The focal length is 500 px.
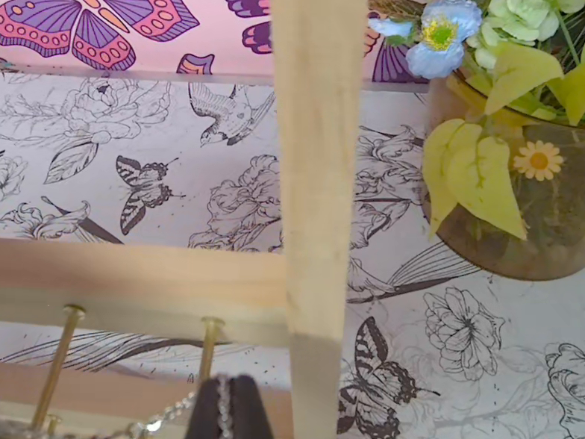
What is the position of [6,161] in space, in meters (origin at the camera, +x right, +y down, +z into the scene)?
(-0.321, -0.059, 0.525)

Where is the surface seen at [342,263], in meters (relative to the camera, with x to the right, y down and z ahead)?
(0.009, 0.007, 0.099)

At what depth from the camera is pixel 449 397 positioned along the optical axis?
38.9 cm

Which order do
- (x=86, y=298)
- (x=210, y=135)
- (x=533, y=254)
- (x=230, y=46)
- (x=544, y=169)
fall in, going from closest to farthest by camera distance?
(x=86, y=298) < (x=544, y=169) < (x=533, y=254) < (x=210, y=135) < (x=230, y=46)

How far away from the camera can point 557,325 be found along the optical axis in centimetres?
41.4

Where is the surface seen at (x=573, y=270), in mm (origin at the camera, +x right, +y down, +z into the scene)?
(210, 31, 430)

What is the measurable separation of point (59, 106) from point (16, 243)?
19.46 inches

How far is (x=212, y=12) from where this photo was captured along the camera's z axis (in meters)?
0.547

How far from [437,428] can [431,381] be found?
28mm

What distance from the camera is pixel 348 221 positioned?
9.1 cm

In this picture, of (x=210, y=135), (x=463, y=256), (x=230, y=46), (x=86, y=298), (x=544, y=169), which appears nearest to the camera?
(x=86, y=298)

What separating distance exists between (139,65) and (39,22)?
13.9cm

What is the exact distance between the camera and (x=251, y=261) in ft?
0.443

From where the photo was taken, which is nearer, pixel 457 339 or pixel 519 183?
pixel 519 183

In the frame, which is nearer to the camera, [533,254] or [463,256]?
[533,254]

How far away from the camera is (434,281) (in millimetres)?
437

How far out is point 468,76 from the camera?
0.328 metres

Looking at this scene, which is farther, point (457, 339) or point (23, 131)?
point (23, 131)

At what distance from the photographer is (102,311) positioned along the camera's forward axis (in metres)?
0.139

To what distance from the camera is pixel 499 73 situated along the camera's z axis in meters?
0.250

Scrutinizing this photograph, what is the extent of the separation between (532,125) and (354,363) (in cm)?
19.7

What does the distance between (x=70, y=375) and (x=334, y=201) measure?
0.172 meters
